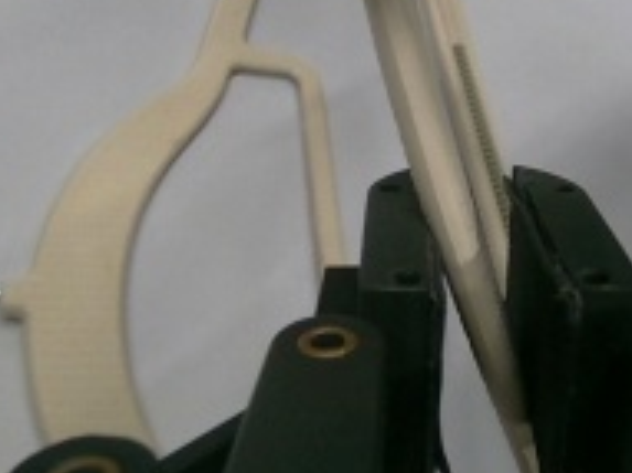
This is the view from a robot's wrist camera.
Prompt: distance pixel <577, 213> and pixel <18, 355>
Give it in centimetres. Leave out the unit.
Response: 11.5

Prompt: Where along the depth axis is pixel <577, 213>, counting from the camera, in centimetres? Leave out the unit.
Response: 8.9

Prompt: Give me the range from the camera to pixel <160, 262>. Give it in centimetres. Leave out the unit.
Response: 17.0

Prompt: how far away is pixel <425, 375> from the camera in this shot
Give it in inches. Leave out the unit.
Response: 3.1

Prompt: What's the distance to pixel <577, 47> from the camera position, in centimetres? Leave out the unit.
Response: 25.7

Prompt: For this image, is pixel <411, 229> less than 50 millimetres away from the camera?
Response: No.

